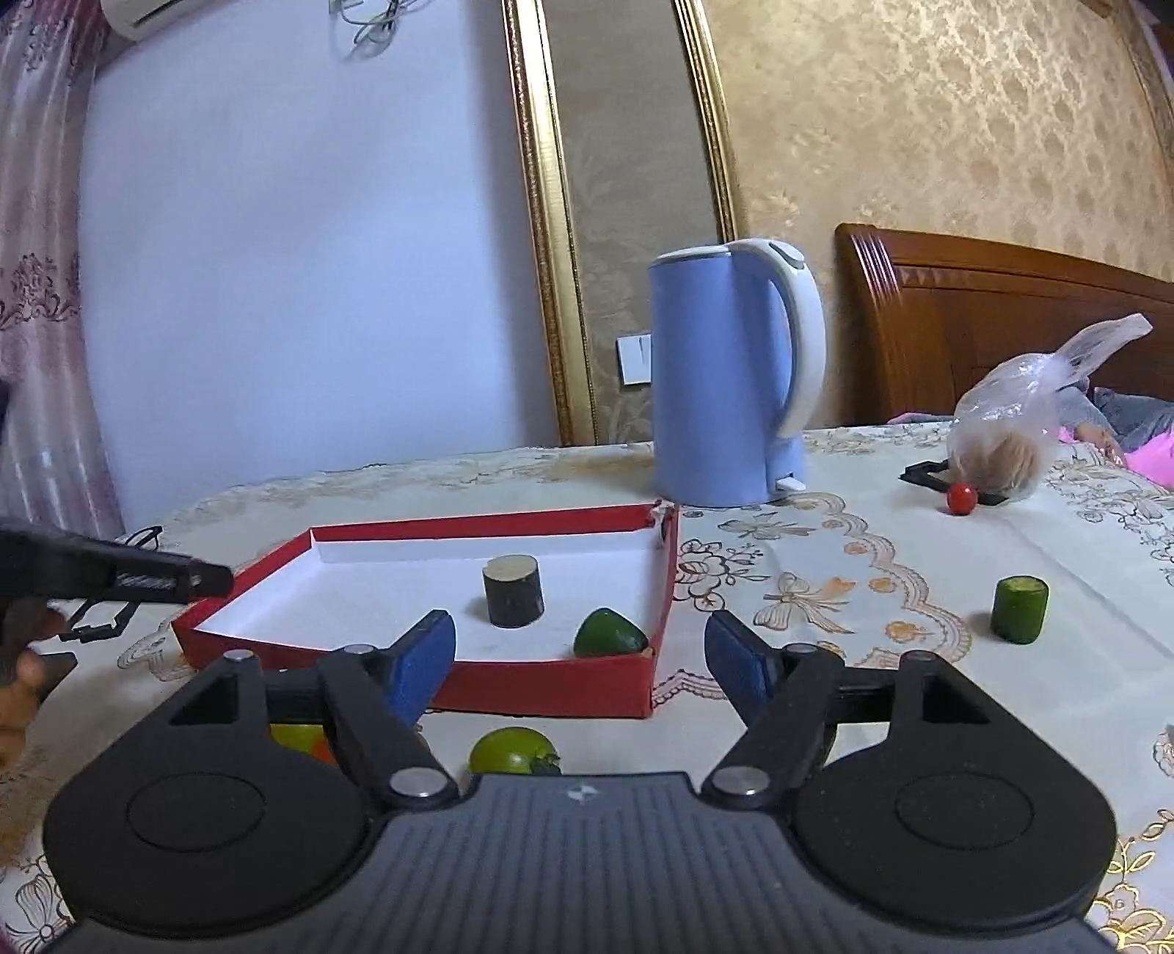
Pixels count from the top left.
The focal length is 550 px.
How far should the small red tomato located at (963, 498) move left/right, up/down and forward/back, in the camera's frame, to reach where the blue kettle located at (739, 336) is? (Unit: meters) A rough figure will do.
0.18 left / 0.14 up / 0.07 forward
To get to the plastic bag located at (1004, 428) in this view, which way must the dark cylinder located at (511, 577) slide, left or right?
right
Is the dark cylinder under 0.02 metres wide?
No.
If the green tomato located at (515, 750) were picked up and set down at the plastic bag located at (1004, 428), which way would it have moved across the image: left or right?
right
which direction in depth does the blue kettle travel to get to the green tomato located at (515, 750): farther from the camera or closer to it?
closer
